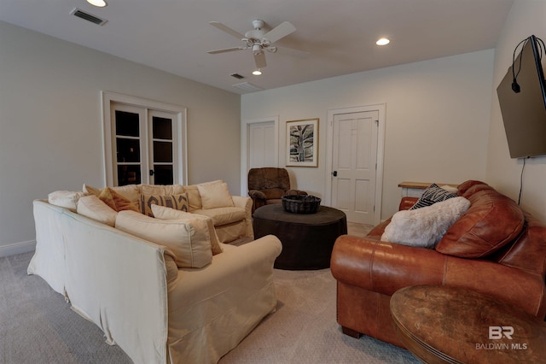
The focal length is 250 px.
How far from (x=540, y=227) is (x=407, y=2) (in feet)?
7.39

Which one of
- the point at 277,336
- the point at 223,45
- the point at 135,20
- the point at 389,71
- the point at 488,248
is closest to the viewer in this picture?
the point at 488,248

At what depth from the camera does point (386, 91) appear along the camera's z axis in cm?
404

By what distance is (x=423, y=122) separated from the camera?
3.79m

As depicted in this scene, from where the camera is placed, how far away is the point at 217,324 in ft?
4.56

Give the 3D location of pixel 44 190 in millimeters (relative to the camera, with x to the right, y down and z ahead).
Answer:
(-2849, 101, 3076)

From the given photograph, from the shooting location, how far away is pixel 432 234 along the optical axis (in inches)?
55.2

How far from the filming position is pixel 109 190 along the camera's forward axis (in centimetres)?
209

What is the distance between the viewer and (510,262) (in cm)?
114

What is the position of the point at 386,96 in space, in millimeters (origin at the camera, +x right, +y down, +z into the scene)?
(1867, -1405, 4039)

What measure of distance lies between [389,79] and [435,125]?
1.03 meters

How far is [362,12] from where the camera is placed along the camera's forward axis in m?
2.48

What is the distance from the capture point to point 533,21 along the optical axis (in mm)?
1780

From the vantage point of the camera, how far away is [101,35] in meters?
3.02

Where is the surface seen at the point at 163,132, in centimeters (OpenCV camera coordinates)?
(-197, -88, 444)

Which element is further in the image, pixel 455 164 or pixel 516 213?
pixel 455 164

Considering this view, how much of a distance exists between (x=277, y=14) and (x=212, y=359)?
2958 millimetres

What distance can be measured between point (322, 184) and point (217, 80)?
111 inches

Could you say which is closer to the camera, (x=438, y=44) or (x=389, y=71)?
(x=438, y=44)

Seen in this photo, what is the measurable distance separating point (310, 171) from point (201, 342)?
3942 mm

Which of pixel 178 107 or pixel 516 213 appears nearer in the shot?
pixel 516 213

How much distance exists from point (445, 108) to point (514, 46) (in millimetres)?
1424

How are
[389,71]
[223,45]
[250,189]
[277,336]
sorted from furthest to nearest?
[250,189]
[389,71]
[223,45]
[277,336]
